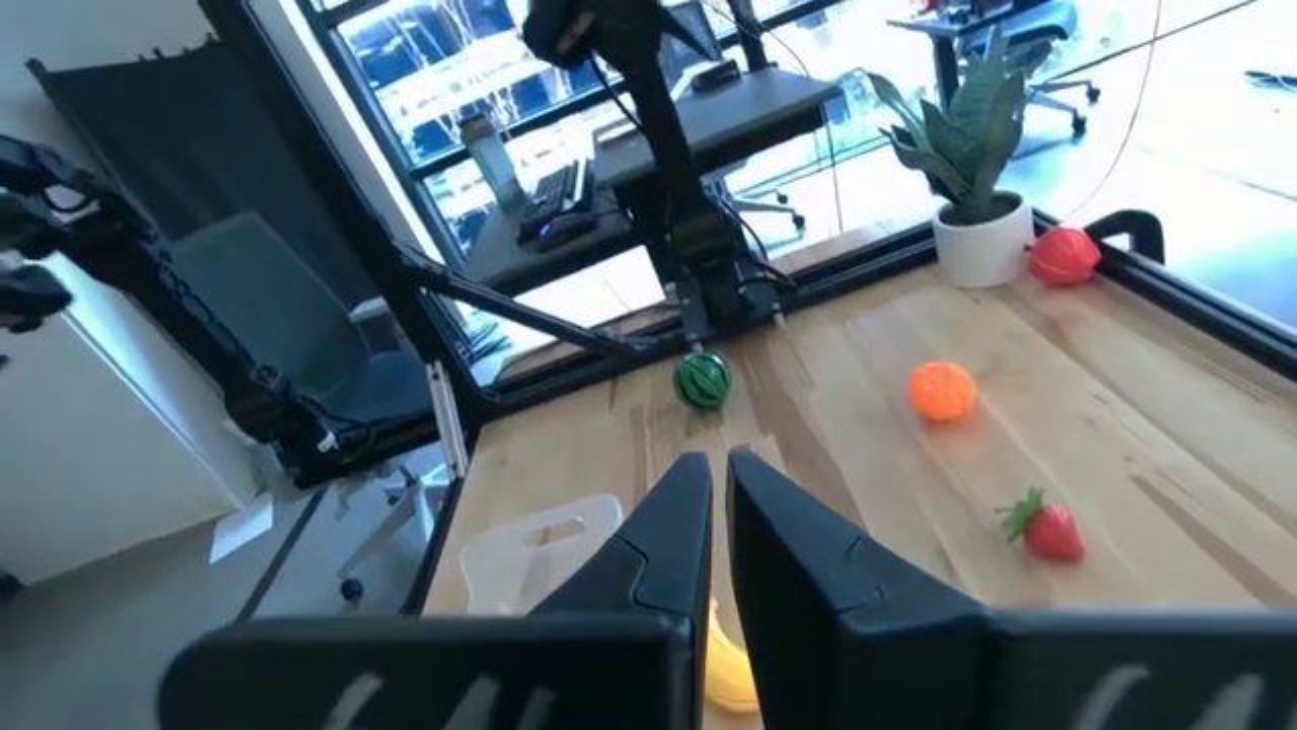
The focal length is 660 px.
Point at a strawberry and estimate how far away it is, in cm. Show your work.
Pixel: (1038, 520)
Edges: (1030, 550), (1062, 508)
Size in the image = √((1062 − 1030)² + (550 − 508)²) = 53 px
Real size ≈ 3.4 cm
Depth = focal length × real size ÷ size in the image = 660 × 3.4 ÷ 53 = 42.3 cm
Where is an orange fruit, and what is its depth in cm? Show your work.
Pixel: (943, 388)
Edges: (942, 361), (942, 420)
Size in the image = 420 − 361 = 59 px
Real size ≈ 5.0 cm
Depth = focal length × real size ÷ size in the image = 660 × 5.0 ÷ 59 = 55.9 cm
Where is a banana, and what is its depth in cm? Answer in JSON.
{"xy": [726, 682], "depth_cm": 41.6}
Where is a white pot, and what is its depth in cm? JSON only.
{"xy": [979, 250], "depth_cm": 69.3}
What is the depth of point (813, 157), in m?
3.526
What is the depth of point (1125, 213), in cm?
66.2
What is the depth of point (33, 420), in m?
2.388
